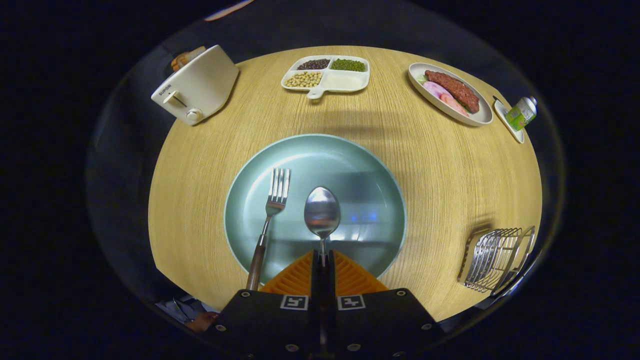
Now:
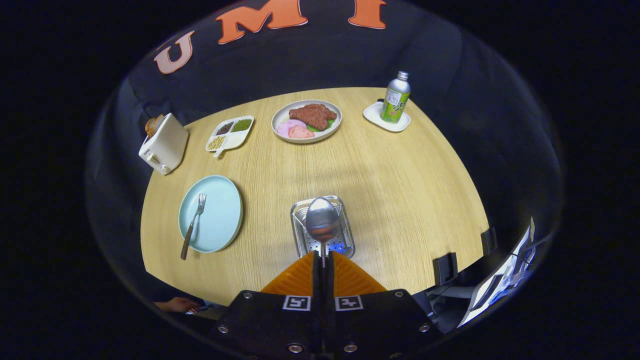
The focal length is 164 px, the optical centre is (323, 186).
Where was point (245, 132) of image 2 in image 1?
[361, 74]
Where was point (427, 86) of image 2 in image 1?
out of view
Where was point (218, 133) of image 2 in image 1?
[301, 67]
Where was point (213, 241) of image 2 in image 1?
hidden
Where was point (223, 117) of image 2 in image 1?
[301, 54]
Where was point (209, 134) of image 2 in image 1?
[283, 69]
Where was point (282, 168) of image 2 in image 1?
[445, 152]
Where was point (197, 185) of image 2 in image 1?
[277, 147]
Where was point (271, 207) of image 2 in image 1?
[434, 216]
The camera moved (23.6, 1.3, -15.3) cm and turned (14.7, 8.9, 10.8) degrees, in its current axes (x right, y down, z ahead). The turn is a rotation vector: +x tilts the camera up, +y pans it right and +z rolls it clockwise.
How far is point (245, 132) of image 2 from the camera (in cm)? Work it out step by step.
In image 1: (361, 74)
Lens distortion: too large to triangulate
Depth ≈ 44.4 cm
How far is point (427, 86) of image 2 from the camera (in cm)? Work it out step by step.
In image 1: out of view, so can't triangulate
Depth ≈ 56.8 cm
